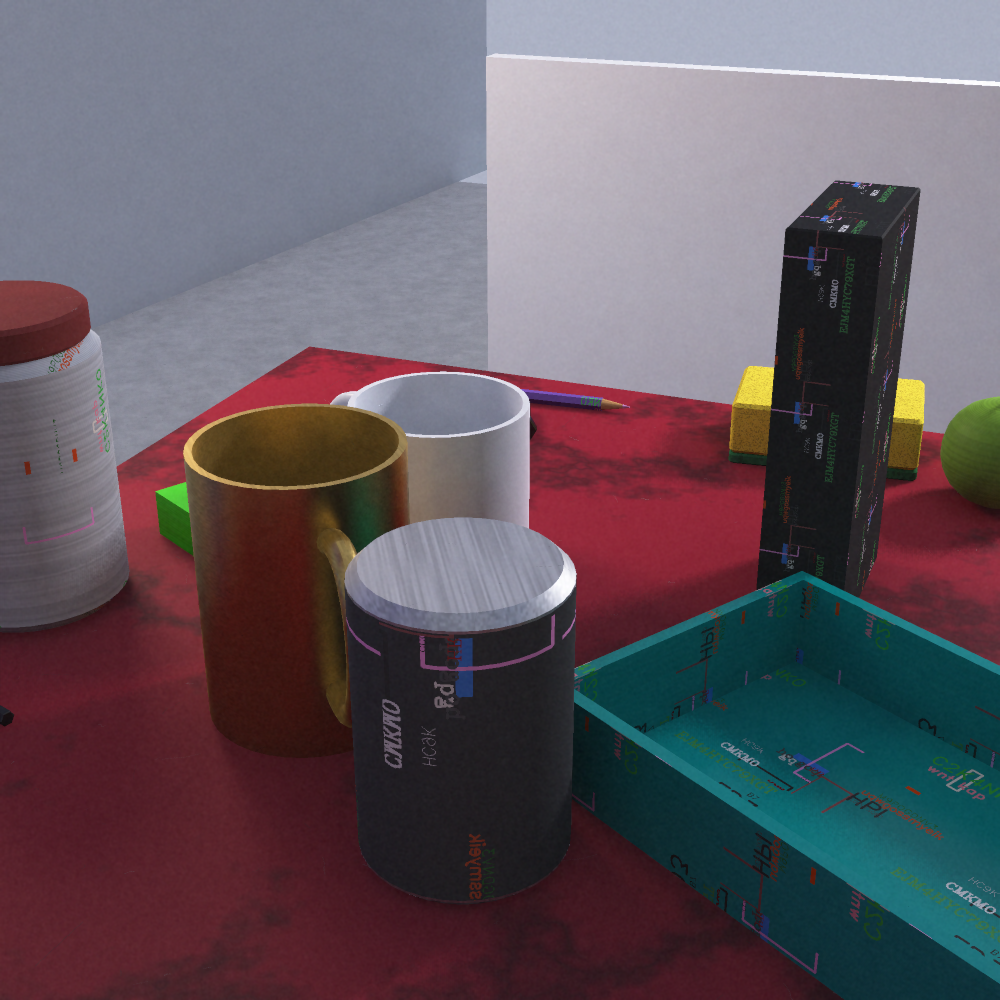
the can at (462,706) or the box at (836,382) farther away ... The box
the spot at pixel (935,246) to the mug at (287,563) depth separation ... 62cm
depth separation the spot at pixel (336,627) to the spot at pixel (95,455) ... 10cm
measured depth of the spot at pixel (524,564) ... 46cm
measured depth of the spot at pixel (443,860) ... 47cm
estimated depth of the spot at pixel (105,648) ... 63cm
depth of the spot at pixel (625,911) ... 48cm
